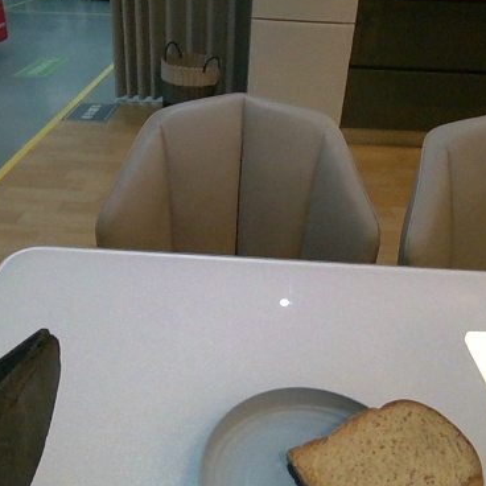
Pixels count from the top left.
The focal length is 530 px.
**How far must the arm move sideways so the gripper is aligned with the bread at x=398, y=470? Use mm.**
134 mm right

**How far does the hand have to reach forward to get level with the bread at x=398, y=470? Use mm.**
roughly 201 mm

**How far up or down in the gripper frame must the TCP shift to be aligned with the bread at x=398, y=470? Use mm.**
310 mm down

